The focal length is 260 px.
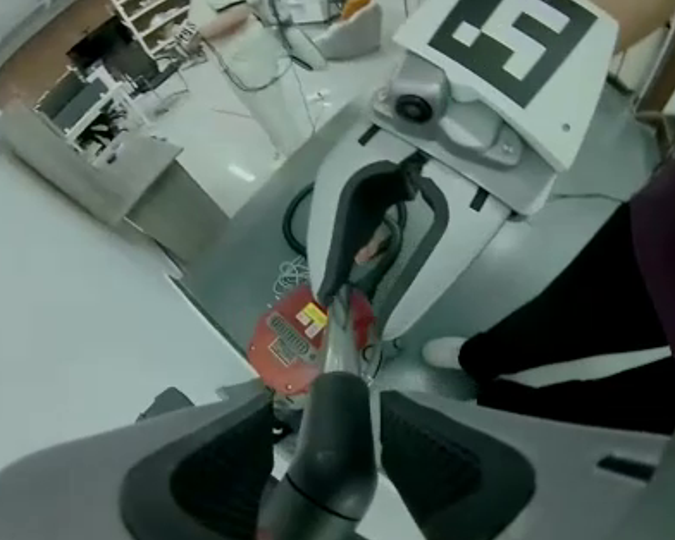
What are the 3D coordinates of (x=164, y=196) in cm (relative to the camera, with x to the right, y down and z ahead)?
(-79.6, -34.2, 104.4)

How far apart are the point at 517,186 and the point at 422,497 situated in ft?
0.437

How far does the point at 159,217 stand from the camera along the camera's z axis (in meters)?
1.071

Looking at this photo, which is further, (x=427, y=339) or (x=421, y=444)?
(x=427, y=339)

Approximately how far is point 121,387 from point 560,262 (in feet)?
6.062

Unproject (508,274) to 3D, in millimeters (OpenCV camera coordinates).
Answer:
(908, 21, 1244)

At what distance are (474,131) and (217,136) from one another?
2716 millimetres

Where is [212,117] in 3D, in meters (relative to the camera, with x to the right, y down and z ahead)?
(-1.313, -1.628, 2.371)

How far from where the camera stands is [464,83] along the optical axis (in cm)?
9.2

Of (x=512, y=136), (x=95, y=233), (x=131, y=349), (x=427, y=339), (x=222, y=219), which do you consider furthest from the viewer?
(x=222, y=219)

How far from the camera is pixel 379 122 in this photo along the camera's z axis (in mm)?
132

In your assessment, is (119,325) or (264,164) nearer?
(119,325)

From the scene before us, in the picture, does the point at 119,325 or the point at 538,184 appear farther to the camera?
the point at 119,325

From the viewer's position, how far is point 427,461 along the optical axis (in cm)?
6.4

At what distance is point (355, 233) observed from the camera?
0.170 metres

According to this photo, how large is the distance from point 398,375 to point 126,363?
41.56 inches

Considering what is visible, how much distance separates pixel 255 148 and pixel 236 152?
18.5cm

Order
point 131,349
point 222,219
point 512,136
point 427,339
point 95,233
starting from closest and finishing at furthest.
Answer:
point 512,136 → point 131,349 → point 95,233 → point 427,339 → point 222,219

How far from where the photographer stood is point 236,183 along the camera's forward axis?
1909 millimetres

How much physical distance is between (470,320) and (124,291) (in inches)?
54.93

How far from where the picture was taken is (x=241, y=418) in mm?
73

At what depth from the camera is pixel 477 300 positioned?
1219 millimetres

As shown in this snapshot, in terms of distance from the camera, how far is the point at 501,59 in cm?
8.3
